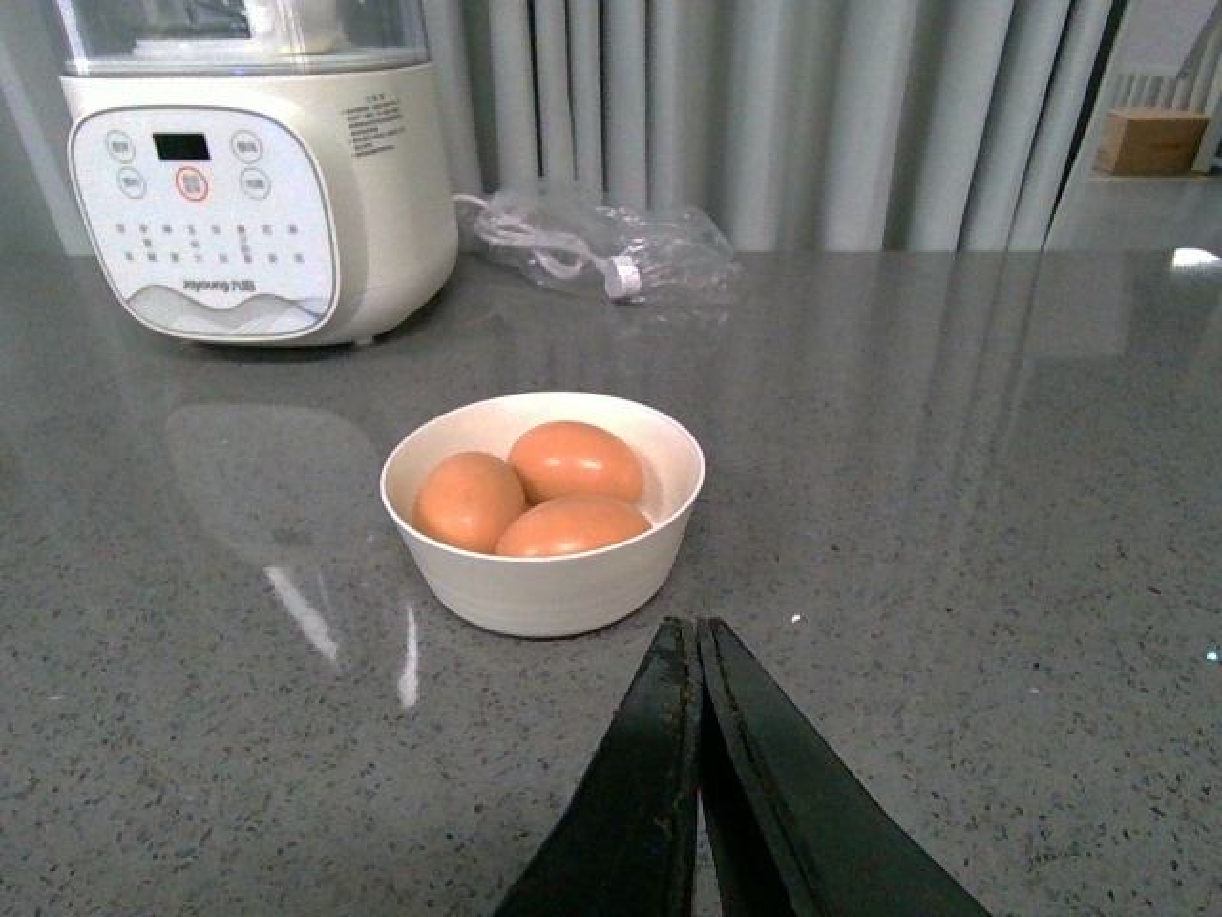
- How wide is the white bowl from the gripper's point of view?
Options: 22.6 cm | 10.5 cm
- 10.5 cm
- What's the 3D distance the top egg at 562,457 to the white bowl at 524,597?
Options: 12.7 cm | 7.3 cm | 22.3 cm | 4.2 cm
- 7.3 cm
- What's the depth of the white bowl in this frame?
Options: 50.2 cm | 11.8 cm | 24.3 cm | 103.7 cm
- 24.3 cm
